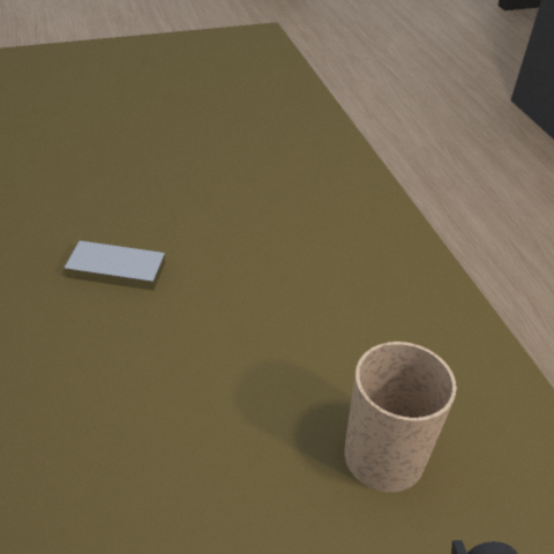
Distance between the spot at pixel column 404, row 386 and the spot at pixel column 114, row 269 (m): 0.232 m
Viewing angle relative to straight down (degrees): 47°
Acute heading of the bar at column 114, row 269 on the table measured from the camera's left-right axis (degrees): 9°
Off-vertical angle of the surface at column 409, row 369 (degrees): 2°
